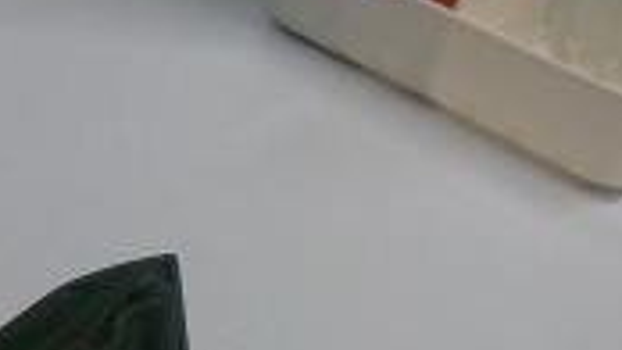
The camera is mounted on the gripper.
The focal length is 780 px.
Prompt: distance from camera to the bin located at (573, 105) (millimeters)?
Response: 328 mm.

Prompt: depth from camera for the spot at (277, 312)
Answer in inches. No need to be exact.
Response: 10 in.

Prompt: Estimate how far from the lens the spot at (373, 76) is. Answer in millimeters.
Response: 403 mm.

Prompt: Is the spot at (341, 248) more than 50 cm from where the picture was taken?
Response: No.

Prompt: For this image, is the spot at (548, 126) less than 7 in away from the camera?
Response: No.

